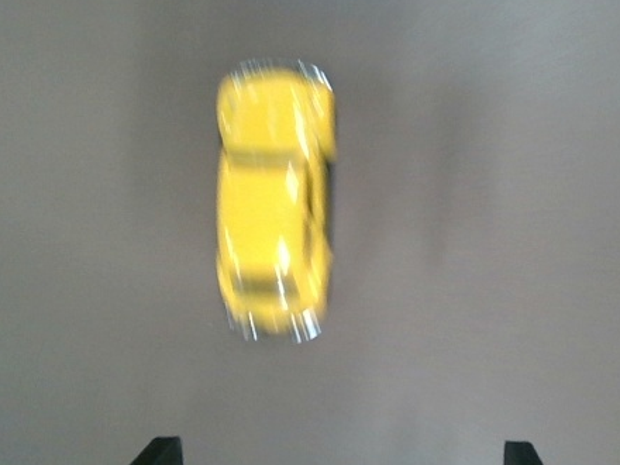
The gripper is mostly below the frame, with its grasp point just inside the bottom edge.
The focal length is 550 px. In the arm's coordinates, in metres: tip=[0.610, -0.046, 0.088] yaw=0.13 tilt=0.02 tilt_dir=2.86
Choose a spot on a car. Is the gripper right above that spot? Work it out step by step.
Car: at (275, 202)
Spot straight below the gripper: (362, 365)
Offset right in the image ≈ -0.027 m
Offset up in the image ≈ 0.075 m
Image right, in the arm's axes = (cos(yaw), sin(yaw)) = (cos(0.13), sin(0.13)) = (0.992, 0.130)
Image up, in the arm's axes = (-sin(yaw), cos(yaw)) = (-0.130, 0.992)
Move = offset right · image right + offset up · image up = -0.027 · (0.992, 0.130) + 0.075 · (-0.130, 0.992) = (-0.037, 0.071) m
Target = tip + move = (0.610, -0.046) + (-0.037, 0.071) = (0.573, 0.025) m
Distance to move = √((-0.037)² + 0.071²) = 0.080 m
Lined up (within 0.02 m)? 0.080 ≥ 0.02, so no
